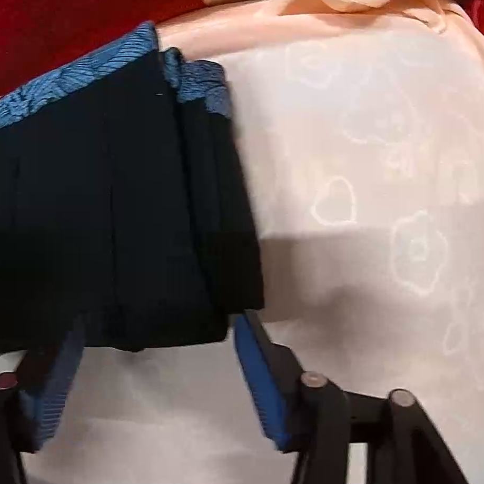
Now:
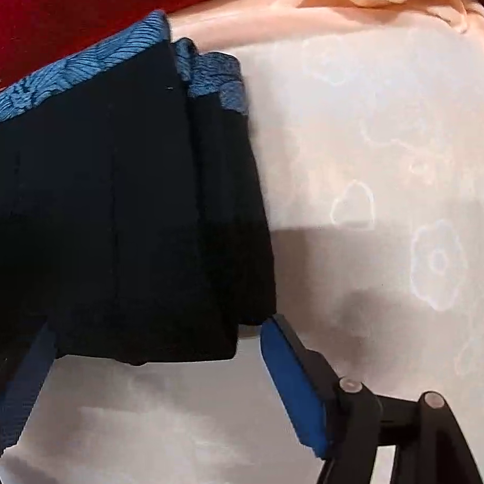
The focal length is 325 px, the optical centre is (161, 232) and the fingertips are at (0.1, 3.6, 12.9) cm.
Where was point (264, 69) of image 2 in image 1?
[249, 74]
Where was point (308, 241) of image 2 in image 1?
[293, 236]
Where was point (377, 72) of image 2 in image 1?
[358, 74]
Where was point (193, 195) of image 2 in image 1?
[183, 193]
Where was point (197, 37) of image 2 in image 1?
[184, 46]
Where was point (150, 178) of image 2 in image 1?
[142, 179]
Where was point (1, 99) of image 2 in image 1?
out of view
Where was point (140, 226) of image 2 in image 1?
[134, 224]
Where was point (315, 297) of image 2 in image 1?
[302, 290]
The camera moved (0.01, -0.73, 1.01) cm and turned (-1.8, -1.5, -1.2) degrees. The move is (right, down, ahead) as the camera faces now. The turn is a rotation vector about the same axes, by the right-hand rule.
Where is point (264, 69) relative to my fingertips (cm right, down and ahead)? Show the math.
Match in image 1: (249, 74)
Lens distortion: too large to triangulate
Depth ≈ 20.8 cm
Right of the camera ≈ 7.6 cm
Down from the camera ≈ -12.0 cm
Offset = (right, down, depth) − fingertips = (7.6, -12.0, 20.8) − (0.1, 3.6, 12.9) = (7.5, -15.6, 7.9) cm
Is that point where the fingertips would close? no
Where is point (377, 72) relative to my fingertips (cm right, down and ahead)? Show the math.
Match in image 1: (358, 74)
Lens distortion: too large to triangulate
Depth ≈ 17.3 cm
Right of the camera ≈ 15.5 cm
Down from the camera ≈ -11.4 cm
Offset = (right, down, depth) − fingertips = (15.5, -11.4, 17.3) − (0.1, 3.6, 12.9) = (15.4, -15.0, 4.4) cm
Is that point where the fingertips would close? no
